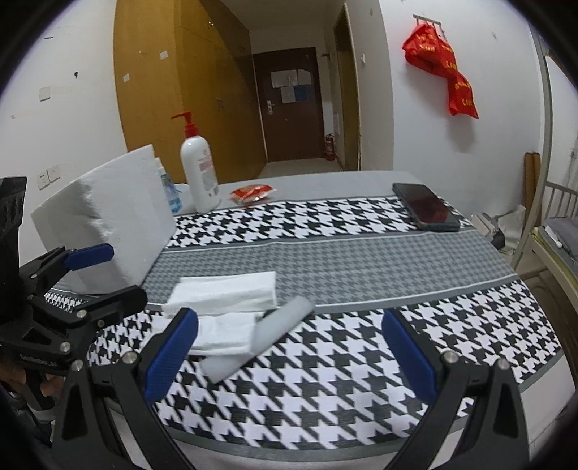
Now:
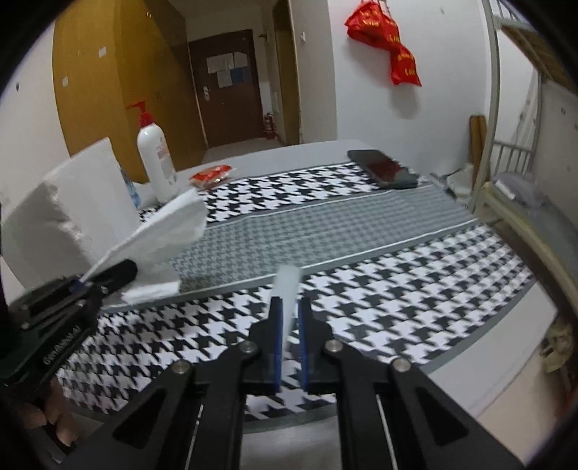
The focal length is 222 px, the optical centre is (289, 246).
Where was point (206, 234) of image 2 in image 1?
[230, 253]
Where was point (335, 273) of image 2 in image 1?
[341, 318]
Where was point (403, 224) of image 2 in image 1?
[432, 273]
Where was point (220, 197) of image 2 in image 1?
[254, 217]
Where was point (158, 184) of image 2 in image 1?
[198, 194]
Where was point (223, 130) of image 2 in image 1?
[283, 146]
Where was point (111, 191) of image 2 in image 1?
[147, 196]
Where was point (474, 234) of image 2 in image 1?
[507, 293]
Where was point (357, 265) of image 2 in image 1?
[368, 314]
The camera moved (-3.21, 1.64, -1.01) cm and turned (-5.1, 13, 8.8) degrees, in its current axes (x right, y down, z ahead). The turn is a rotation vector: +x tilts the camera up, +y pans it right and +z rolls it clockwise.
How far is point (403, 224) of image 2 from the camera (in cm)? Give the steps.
In image 1: (432, 273)
Lens distortion: too large to triangulate
Depth by eye: about 24.7 cm
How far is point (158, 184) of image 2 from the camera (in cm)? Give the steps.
In image 1: (198, 194)
Lens distortion: too large to triangulate
Depth by eye: about 33.1 cm
